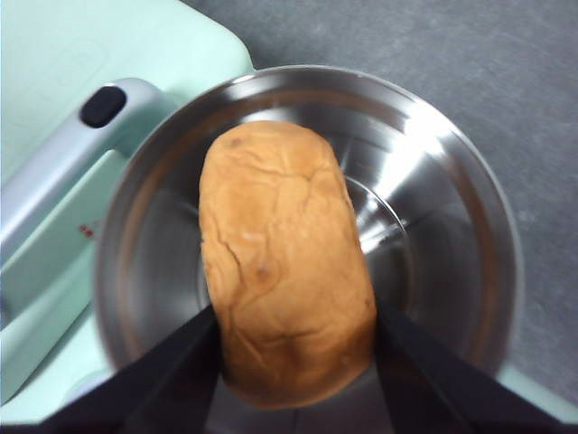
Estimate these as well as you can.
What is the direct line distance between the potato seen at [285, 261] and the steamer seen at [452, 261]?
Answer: They're about 86 millimetres apart.
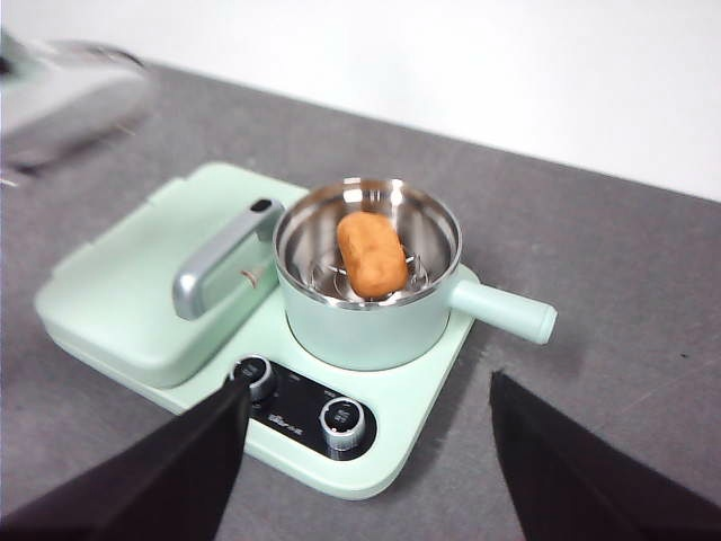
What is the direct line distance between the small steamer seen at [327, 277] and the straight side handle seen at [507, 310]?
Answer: They're about 158 millimetres apart.
